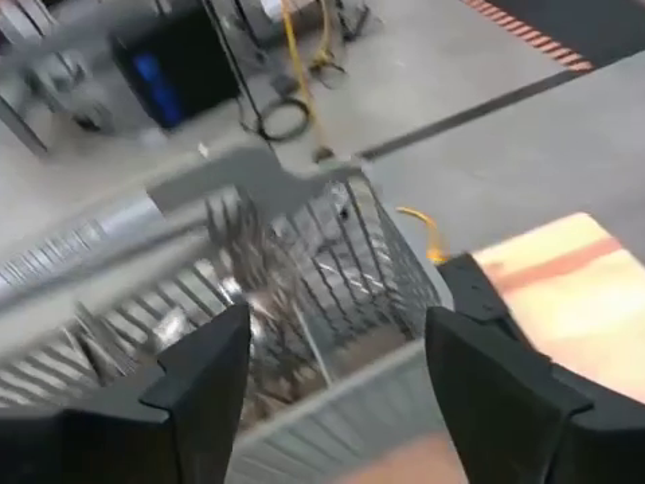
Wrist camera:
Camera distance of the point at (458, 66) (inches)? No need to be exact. About 77 in from the camera.
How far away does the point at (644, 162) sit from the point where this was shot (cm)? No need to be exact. The camera is 142 cm from the point at (644, 162).
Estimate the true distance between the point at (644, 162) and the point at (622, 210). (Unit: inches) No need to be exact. That's roughly 9 in.
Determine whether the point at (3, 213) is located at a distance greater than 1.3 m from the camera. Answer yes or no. yes
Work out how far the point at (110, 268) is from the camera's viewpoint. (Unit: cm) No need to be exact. 19 cm.
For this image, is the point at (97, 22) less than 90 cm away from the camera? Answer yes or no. no
